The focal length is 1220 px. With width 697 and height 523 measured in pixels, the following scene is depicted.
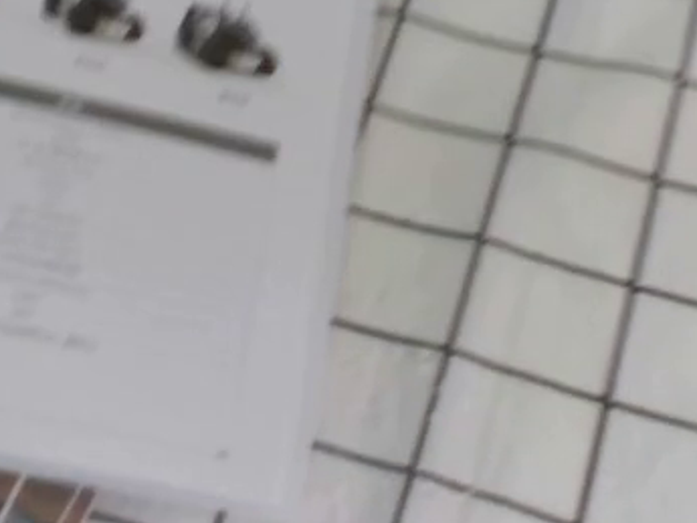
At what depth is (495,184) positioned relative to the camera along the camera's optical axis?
0.392 m

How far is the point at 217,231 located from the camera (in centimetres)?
37.1

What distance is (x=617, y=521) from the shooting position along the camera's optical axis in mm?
343

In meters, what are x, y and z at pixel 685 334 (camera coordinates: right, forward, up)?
(0.101, 0.367, -0.022)

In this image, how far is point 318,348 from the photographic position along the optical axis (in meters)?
0.367

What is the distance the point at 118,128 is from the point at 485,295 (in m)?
0.124

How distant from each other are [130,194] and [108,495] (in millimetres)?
89

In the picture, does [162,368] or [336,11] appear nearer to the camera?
[162,368]

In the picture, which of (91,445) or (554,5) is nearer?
(91,445)

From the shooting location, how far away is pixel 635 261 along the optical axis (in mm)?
378

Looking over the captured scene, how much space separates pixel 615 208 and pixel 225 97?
12.9 cm

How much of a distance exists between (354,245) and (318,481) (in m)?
0.077

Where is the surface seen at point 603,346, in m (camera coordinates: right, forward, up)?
(0.076, 0.366, -0.025)

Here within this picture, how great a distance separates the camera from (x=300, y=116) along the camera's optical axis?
0.395 metres

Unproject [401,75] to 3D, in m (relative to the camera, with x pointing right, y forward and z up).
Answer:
(0.018, 0.412, 0.063)

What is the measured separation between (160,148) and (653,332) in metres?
0.160

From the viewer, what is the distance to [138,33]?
0.395 metres

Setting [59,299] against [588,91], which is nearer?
[59,299]

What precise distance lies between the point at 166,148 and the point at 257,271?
48mm

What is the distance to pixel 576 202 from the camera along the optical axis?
1.273ft

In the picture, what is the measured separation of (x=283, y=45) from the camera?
1.329ft
